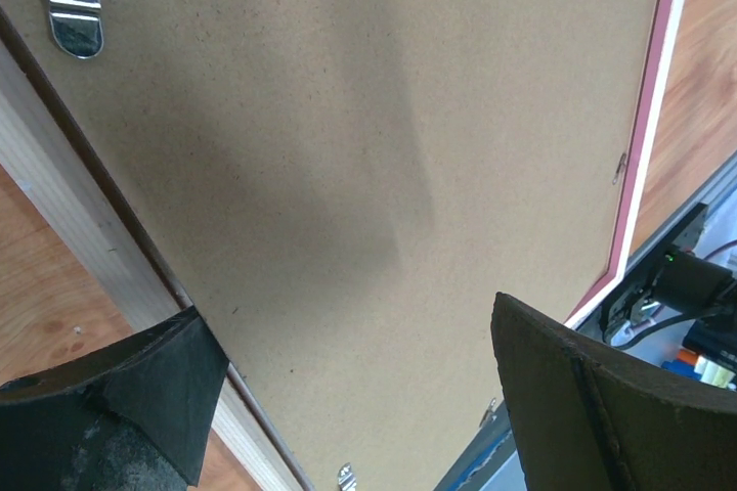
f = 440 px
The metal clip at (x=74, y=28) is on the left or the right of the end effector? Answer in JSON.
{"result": "left"}
